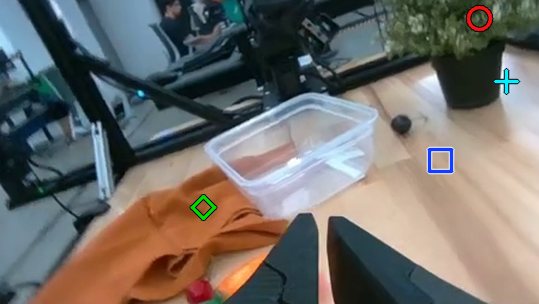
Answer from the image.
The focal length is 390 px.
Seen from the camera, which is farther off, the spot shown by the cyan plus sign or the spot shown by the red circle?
The spot shown by the cyan plus sign.

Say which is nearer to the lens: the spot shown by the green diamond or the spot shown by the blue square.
The spot shown by the blue square.

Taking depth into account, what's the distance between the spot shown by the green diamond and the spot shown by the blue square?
11.0 inches.

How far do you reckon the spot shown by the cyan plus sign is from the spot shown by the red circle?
7.1 inches.

